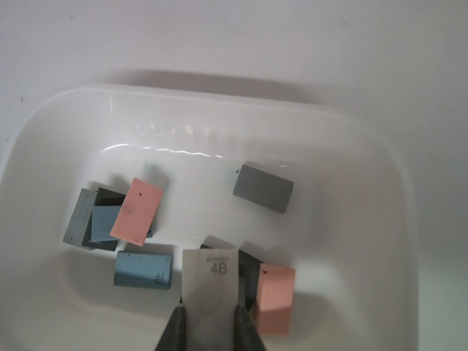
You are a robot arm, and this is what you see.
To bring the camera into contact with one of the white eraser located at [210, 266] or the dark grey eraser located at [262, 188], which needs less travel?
the white eraser

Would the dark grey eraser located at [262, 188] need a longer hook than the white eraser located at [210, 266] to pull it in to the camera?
yes

